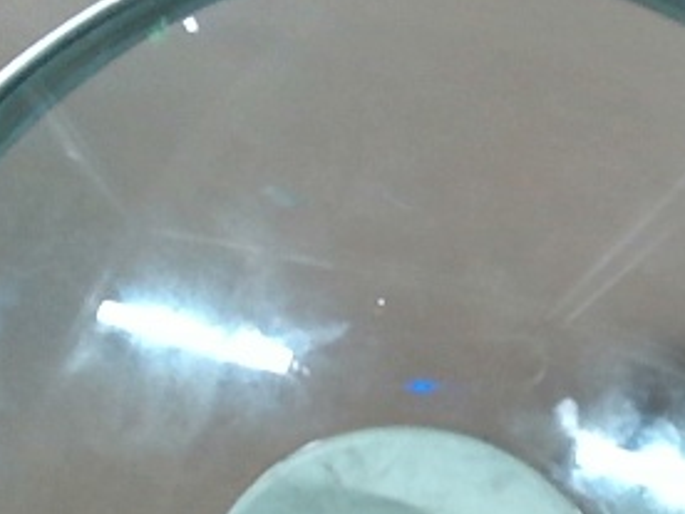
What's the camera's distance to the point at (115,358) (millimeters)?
Approximately 224 millimeters.

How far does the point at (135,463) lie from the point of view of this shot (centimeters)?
Its depth is about 22.4 centimeters.

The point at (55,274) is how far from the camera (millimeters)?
Close to 215 millimeters.

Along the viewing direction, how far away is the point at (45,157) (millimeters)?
Estimated at 208 millimeters.

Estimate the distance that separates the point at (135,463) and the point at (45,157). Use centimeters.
approx 7.0 centimeters

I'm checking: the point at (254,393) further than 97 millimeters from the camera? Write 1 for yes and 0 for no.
1

